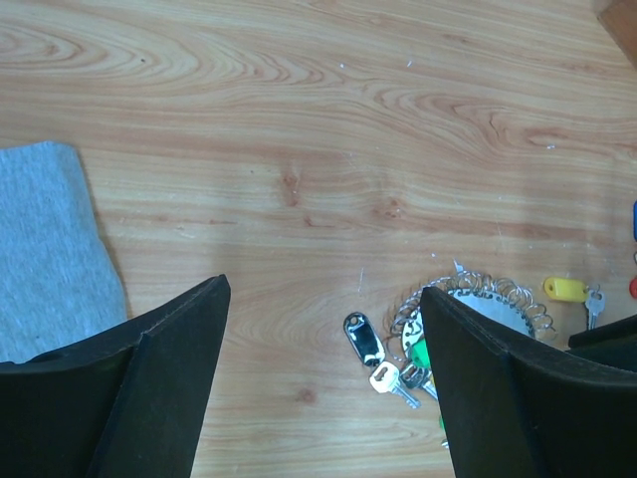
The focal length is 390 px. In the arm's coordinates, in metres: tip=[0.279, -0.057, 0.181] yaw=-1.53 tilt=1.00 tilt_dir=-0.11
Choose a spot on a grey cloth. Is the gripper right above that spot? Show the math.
Grey cloth: pixel (44, 248)
Where the gripper would land: (277, 287)
Gap right in the picture ~ -0.157 m
Gap up in the picture ~ 0.021 m
Picture right, in the arm's axes = (cos(yaw), sin(yaw)) = (cos(-1.53), sin(-1.53)) = (0.041, -0.999)
Picture up, in the arm's axes = (-sin(yaw), cos(yaw)) = (0.999, 0.041)
Move = gap right * picture right + gap up * picture up = -0.157 * (0.041, -0.999) + 0.021 * (0.999, 0.041) = (0.015, 0.158) m
Goal = tip + move = (0.279, -0.057) + (0.015, 0.158) = (0.294, 0.101) m
Length of the move = sqrt(0.015**2 + 0.158**2) = 0.159 m
Lined up (within 0.02 m)? 0.159 >= 0.02, so no
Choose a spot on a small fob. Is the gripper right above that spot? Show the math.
Small fob: pixel (363, 338)
Where the gripper would land: (277, 287)
Gap right in the picture ~ 0.073 m
Gap up in the picture ~ -0.040 m
Picture right, in the arm's axes = (cos(yaw), sin(yaw)) = (cos(-1.53), sin(-1.53)) = (0.041, -0.999)
Picture up, in the arm's axes = (-sin(yaw), cos(yaw)) = (0.999, 0.041)
Move = gap right * picture right + gap up * picture up = 0.073 * (0.041, -0.999) + (-0.040) * (0.999, 0.041) = (-0.037, -0.075) m
Goal = tip + move = (0.279, -0.057) + (-0.037, -0.075) = (0.242, -0.132) m
Length of the move = sqrt((-0.037)**2 + (-0.075)**2) = 0.084 m
Lined up (within 0.02 m)? 0.084 >= 0.02, so no
